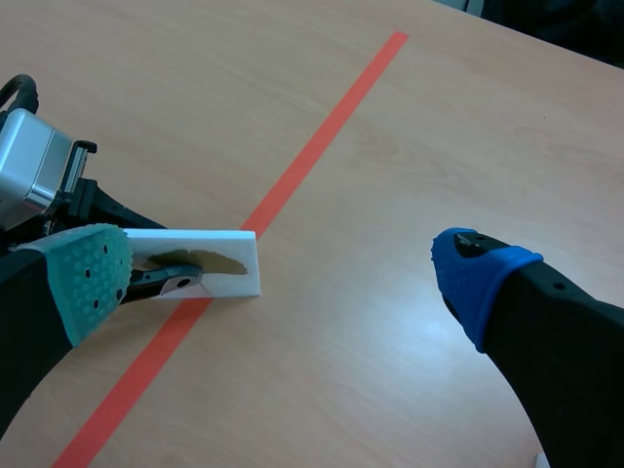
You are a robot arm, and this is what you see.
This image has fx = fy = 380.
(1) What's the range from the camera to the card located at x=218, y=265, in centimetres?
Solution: around 26.4 cm
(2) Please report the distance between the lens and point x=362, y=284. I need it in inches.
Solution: around 12.9 in
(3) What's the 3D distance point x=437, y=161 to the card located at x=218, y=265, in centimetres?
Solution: around 25.4 cm
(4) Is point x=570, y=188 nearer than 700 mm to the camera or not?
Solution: yes
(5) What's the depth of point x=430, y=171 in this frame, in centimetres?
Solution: around 39.1 cm
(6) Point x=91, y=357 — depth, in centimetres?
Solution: around 28.4 cm
